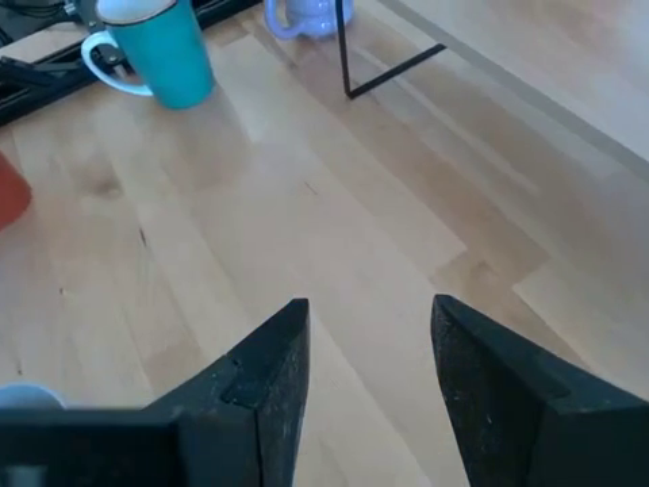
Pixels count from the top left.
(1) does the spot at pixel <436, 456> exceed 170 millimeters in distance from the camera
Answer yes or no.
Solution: yes
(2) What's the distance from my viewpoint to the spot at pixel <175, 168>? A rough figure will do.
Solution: approximately 478 millimeters
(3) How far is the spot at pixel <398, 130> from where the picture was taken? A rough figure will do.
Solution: approximately 459 millimeters
